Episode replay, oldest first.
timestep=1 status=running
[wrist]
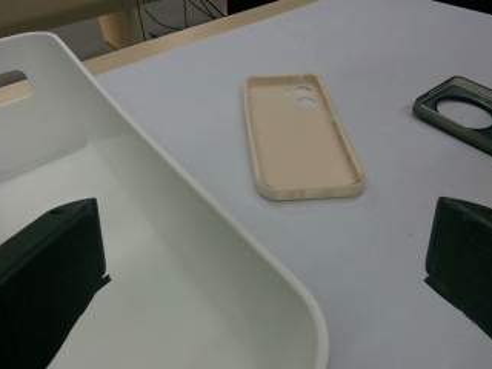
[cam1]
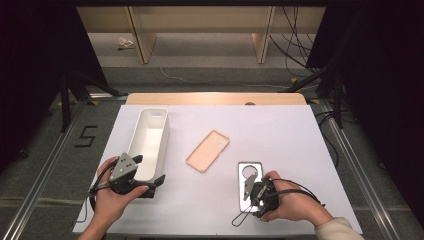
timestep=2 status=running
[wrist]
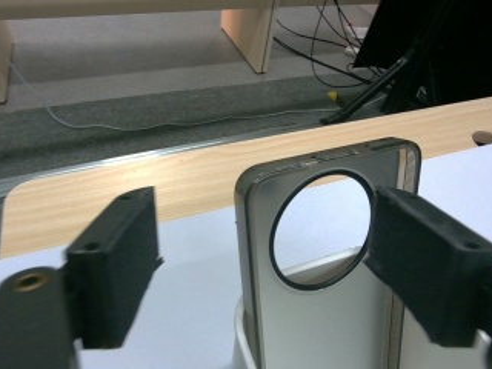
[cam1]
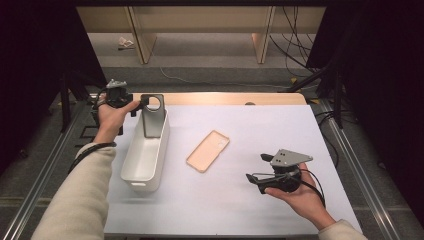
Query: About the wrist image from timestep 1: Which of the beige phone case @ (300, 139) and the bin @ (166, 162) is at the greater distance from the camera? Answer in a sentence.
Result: Measured from the camera, the farther of the beige phone case @ (300, 139) and the bin @ (166, 162) is the beige phone case.
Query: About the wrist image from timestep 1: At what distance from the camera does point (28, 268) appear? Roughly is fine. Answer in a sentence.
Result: The range from the camera to point (28, 268) is 60 mm.
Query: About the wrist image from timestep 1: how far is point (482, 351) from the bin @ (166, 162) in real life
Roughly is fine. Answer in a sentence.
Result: The distance separating the bin @ (166, 162) and point (482, 351) is roughly 184 mm.
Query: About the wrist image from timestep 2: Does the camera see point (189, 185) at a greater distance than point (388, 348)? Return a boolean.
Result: True
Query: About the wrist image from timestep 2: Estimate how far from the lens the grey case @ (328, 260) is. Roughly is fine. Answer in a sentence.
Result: In camera coordinates, the grey case @ (328, 260) has a depth of 151 mm.
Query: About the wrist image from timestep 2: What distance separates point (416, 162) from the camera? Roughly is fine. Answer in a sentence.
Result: The picture puts point (416, 162) at a depth of 138 mm.
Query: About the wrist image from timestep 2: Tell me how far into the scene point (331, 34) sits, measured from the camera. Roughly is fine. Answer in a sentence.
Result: The camera sees point (331, 34) at a depth of 1941 mm.
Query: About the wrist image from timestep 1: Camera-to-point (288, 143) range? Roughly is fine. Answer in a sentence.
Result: Point (288, 143) sits 289 mm from the camera.
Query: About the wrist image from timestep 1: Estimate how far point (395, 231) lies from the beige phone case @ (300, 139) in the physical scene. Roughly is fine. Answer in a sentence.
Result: The distance separating the beige phone case @ (300, 139) and point (395, 231) is roughly 112 mm.
